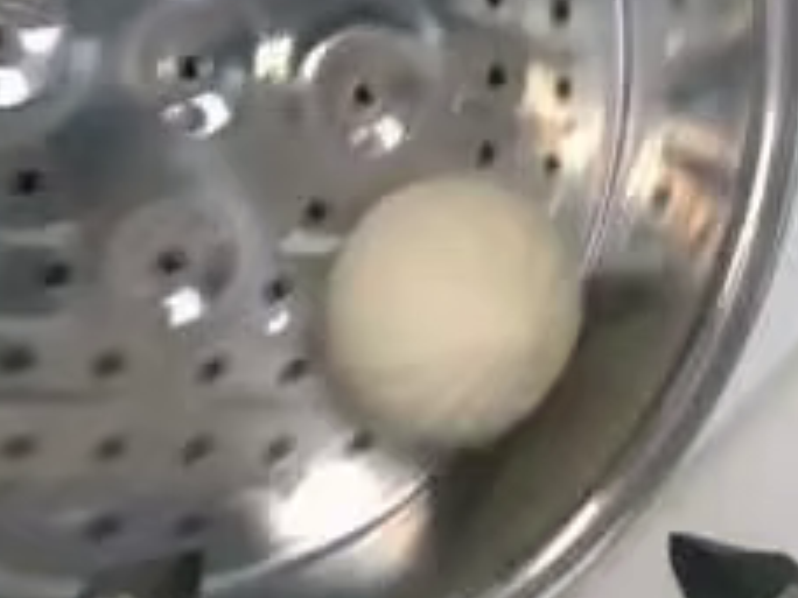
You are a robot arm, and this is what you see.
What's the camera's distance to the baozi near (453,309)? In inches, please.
Looks like 12 in.
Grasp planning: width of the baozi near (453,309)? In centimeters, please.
That'd be about 7 cm.
